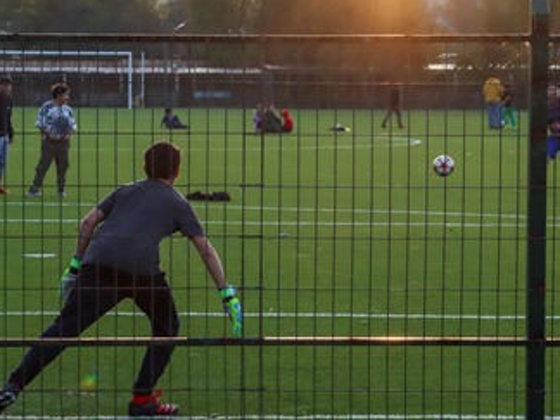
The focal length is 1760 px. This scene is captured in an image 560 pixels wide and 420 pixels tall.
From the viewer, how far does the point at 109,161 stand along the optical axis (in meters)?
34.2

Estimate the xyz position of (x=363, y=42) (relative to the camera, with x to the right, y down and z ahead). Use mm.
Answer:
(348, -697, 7307)

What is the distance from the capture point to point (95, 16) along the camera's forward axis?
256 ft

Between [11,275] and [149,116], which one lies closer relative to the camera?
[149,116]

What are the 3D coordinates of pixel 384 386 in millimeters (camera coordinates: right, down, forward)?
(689, 1163, 11623)

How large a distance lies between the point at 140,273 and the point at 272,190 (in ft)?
63.4

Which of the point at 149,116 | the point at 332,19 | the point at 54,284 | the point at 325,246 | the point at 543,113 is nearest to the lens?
the point at 543,113

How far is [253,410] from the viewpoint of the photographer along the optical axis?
10.8 m

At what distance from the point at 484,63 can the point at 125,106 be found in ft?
6.12

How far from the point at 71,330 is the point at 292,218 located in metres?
14.4

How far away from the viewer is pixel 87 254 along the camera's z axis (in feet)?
33.0

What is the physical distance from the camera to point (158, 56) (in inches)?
342

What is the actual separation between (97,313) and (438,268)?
992 centimetres

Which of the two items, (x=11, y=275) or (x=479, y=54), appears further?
(x=11, y=275)

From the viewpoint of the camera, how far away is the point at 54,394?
1116cm

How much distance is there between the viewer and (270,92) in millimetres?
7986

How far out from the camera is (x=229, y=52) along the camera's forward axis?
28.8ft

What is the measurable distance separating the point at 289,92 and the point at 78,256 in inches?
88.2

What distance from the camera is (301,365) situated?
12.4m

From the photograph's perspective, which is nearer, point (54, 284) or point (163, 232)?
point (163, 232)

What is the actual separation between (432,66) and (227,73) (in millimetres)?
1432

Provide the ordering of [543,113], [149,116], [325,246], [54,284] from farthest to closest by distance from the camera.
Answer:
[325,246], [54,284], [149,116], [543,113]

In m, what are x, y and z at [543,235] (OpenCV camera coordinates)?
(1.10, 0.11, 7.36)
